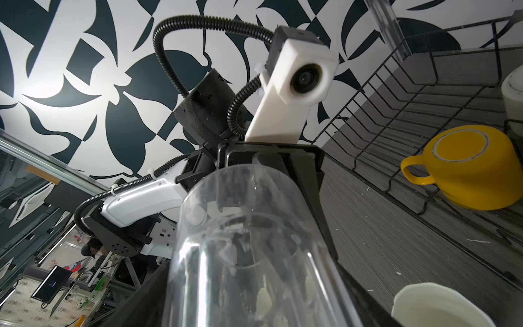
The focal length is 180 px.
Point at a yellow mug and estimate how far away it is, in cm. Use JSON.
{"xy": [469, 160], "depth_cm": 22.4}
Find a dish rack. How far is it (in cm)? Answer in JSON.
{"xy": [436, 92], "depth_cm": 43.7}
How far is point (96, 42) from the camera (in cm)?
48.1
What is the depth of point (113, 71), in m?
0.511
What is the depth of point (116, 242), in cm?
35.2
